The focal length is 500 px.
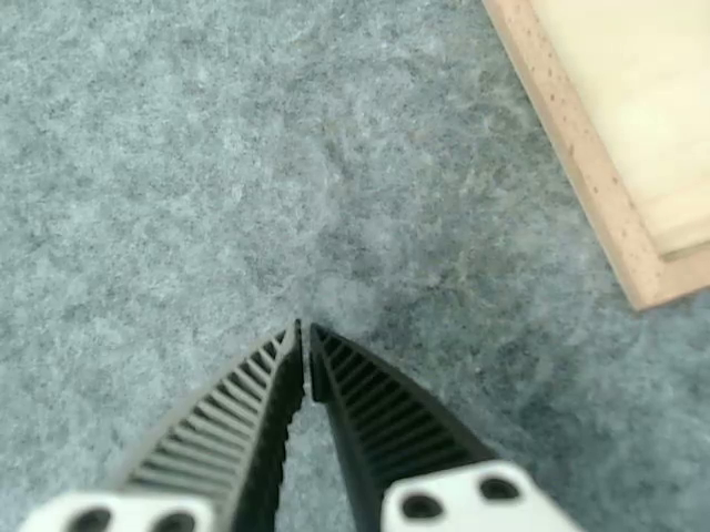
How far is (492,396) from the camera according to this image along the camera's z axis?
130 mm

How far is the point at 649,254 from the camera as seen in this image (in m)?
0.126

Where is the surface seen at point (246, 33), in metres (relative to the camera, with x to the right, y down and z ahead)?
(-0.030, -0.070, 0.157)

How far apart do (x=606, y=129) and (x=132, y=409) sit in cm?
15.0

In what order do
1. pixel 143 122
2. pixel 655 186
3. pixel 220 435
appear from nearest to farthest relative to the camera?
1. pixel 220 435
2. pixel 655 186
3. pixel 143 122

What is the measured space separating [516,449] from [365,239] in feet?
0.217

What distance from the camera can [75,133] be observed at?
0.514ft

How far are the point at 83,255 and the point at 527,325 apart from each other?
127 mm

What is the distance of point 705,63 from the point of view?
5.41 inches

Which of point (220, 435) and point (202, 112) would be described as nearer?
point (220, 435)

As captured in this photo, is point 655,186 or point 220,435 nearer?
point 220,435

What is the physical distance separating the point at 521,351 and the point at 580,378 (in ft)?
0.051

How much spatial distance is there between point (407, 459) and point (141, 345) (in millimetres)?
89

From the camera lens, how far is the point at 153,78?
15.8 cm

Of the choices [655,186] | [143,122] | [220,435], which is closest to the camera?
[220,435]

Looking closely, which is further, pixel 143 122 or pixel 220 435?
pixel 143 122

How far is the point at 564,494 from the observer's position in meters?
0.123

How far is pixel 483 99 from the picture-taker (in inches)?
5.69

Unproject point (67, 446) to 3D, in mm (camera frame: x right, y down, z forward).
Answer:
(-75, 50, 137)

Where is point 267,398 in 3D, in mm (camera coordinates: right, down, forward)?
(-15, 27, 98)

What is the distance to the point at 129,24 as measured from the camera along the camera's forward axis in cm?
16.2

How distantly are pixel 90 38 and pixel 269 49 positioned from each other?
0.060 m

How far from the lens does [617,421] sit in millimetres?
126
